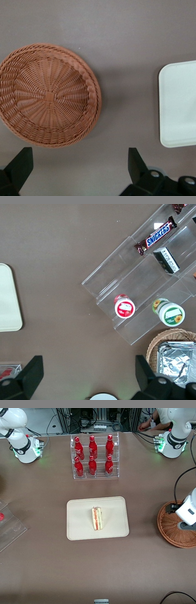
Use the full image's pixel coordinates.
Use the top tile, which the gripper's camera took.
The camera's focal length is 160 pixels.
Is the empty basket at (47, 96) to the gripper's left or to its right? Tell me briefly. Left, I think.
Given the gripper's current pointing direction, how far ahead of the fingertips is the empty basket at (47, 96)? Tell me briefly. 315 mm in the pointing direction.
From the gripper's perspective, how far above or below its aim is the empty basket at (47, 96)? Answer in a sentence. I'd say 6 mm up.
